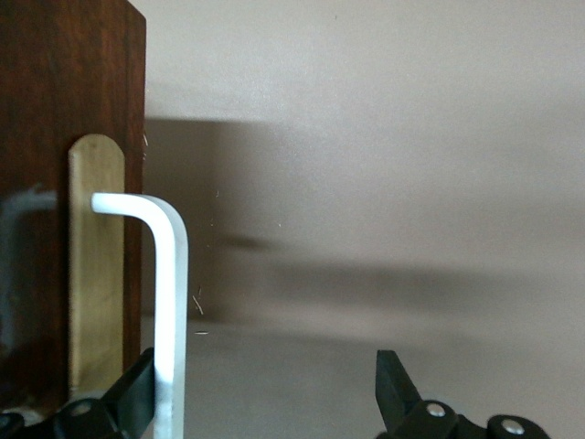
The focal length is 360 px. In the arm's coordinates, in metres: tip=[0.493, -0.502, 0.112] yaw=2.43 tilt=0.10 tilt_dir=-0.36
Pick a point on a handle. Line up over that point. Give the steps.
Handle: at (169, 312)
Where the gripper would land: (296, 283)
Error right in the picture: about -0.032 m
Error up in the picture: about 0.034 m (measured in the arm's xy plane; from this camera angle, the point appears below the landing spot)
Picture right, in the arm's axes = (cos(yaw), sin(yaw)) = (cos(2.43), sin(2.43)) = (-0.757, 0.653)
Picture up, in the arm's axes = (-sin(yaw), cos(yaw)) = (-0.653, -0.757)
Move = error right * picture right + error up * picture up = -0.032 * (-0.757, 0.653) + 0.034 * (-0.653, -0.757) = (0.002, -0.047) m
New position = tip + move = (0.493, -0.502) + (0.002, -0.047) = (0.495, -0.549) m
Distance to move = sqrt(0.002^2 + (-0.047)^2) = 0.047 m
Lined up to begin with (within 0.02 m)? 0.047 >= 0.02, so no
